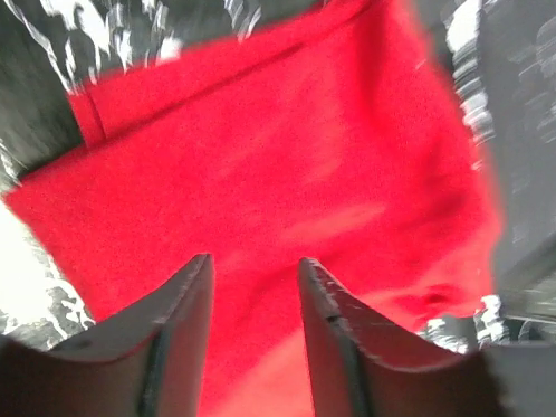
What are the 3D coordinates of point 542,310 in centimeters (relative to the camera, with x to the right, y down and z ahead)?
(16.5, 6.3, 27.5)

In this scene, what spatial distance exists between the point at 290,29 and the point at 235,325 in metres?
0.16

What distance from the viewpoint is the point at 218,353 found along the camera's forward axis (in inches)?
8.89

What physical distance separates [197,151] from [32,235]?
8.8 centimetres

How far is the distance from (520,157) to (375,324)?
0.30m

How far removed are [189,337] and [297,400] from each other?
7.08 inches

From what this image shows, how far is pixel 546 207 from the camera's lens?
14.34 inches

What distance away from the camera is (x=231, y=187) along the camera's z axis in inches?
8.59

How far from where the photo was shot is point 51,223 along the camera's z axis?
194 mm

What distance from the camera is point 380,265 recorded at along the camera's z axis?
9.78 inches

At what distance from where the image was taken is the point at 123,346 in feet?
0.23

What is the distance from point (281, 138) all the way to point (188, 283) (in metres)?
0.13

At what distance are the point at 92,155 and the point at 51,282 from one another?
0.07 meters

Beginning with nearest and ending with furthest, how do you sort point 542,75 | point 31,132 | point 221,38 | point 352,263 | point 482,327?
point 31,132 → point 221,38 → point 352,263 → point 542,75 → point 482,327

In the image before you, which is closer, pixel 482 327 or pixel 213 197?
pixel 213 197

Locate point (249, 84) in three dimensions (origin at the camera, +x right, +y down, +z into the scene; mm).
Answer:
(-14, -61, 215)

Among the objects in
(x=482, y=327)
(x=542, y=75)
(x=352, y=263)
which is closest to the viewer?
(x=352, y=263)

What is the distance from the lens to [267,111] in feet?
0.72

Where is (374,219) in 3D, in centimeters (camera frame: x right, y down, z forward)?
(5.3, 0.6, 24.4)

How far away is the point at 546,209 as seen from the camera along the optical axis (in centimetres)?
36.5

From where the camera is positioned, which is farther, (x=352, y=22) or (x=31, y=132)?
(x=352, y=22)

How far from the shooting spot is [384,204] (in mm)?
243

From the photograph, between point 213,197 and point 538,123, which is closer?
point 213,197
